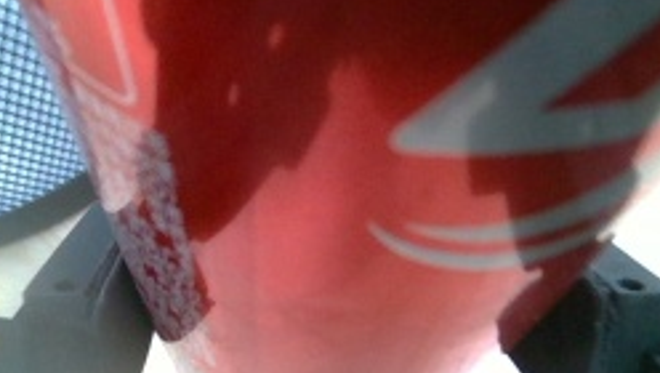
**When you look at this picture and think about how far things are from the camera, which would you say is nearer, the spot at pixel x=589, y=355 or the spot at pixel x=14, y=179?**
the spot at pixel x=589, y=355

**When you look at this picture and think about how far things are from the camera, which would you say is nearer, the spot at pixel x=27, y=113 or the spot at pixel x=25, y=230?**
the spot at pixel x=27, y=113

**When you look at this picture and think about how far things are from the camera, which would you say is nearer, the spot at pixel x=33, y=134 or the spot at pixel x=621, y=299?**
the spot at pixel x=621, y=299

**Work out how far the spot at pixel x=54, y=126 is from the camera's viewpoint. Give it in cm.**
about 17.1 cm

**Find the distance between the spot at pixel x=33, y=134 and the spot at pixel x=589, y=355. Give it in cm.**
about 15.9 cm

